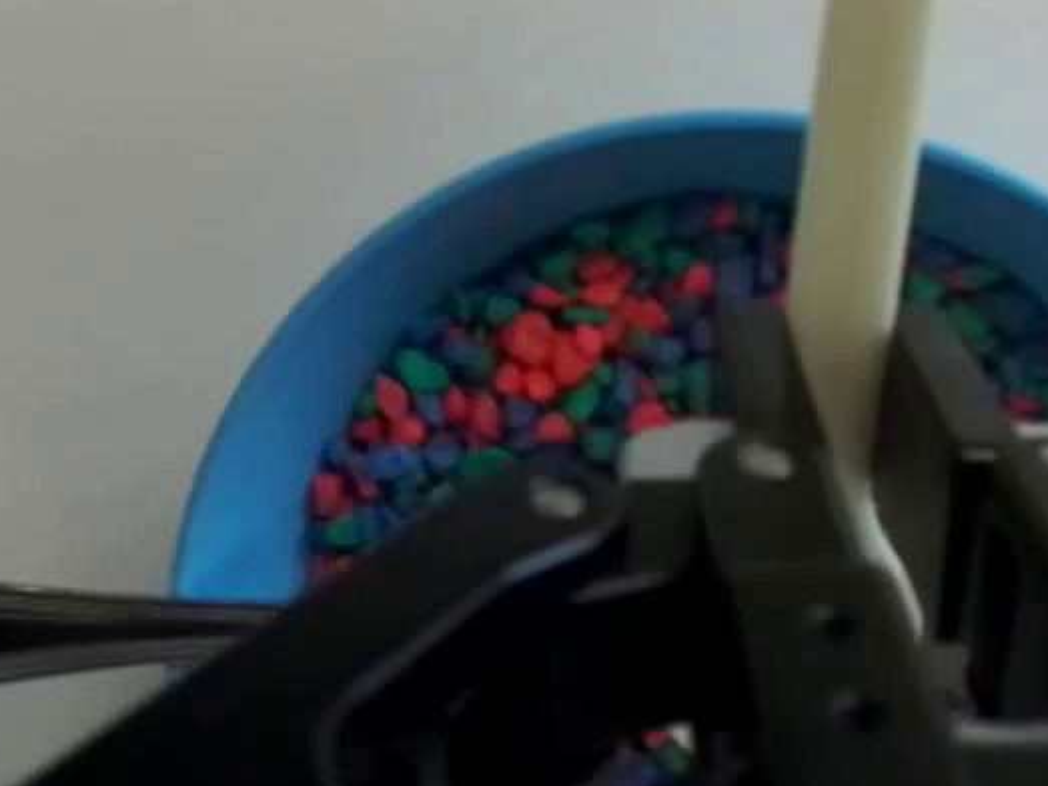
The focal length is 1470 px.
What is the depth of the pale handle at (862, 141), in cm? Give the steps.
Physical size ≈ 1.2 cm
Endpoints: (805, 138), (921, 146)
Size in pixels = √((921 − 805)² + (146 − 138)²) = 116 px
Distance = focal length × physical size / size in pixels = 1470 × 1.2 / 116 = 15.2 cm
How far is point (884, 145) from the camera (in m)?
0.15
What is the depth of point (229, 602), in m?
0.23
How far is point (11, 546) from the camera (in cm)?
30.7
